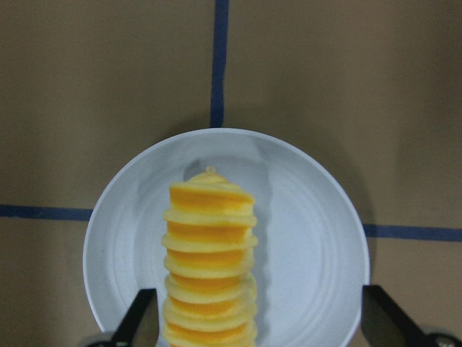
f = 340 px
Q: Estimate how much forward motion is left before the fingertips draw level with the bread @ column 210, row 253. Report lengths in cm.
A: 5.2
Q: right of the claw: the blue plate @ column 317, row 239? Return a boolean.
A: True
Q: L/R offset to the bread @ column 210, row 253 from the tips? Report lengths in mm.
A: left: 26
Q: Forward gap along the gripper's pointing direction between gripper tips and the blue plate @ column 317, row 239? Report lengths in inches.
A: 3.5
